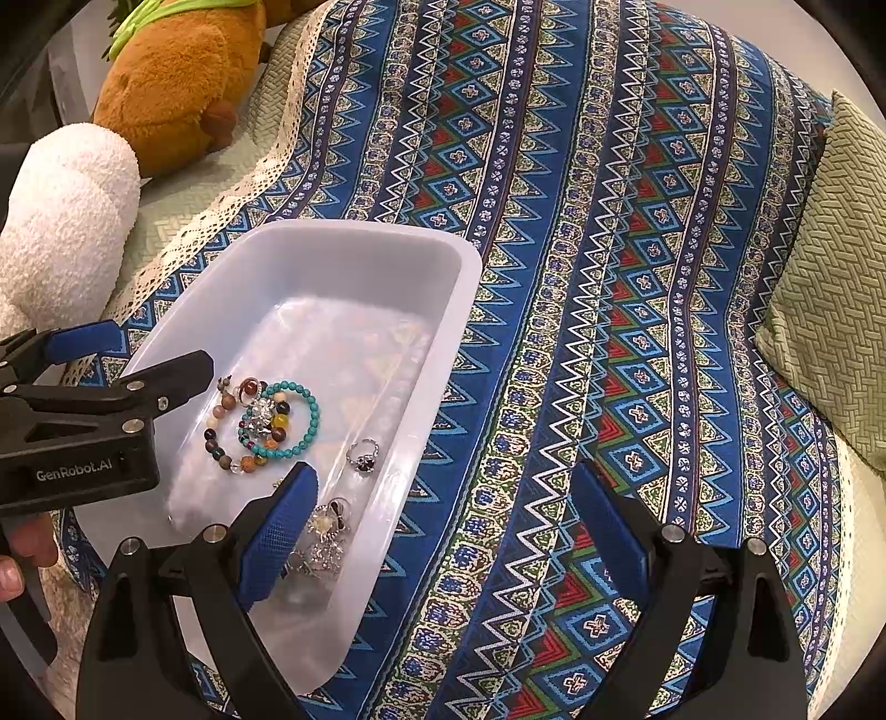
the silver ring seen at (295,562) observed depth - 6.4 inches
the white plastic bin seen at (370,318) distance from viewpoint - 10.8 inches
